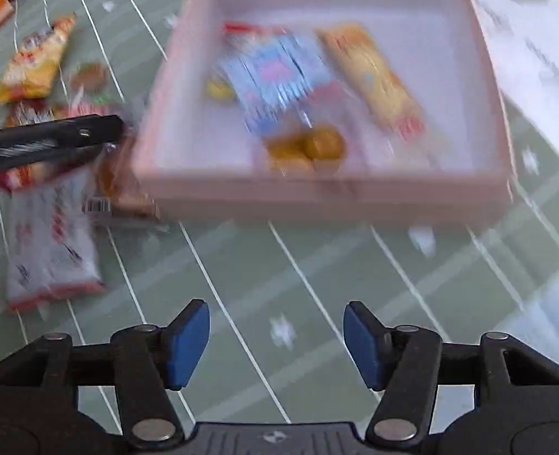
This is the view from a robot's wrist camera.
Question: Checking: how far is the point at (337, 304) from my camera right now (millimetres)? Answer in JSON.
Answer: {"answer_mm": 231}

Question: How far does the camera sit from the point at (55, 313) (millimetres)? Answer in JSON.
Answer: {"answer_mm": 258}

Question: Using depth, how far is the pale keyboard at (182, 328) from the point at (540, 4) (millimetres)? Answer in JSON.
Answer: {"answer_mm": null}

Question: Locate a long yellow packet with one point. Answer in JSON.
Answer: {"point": [373, 78]}

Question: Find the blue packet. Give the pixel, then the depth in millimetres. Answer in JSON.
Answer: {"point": [274, 73], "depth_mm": 264}

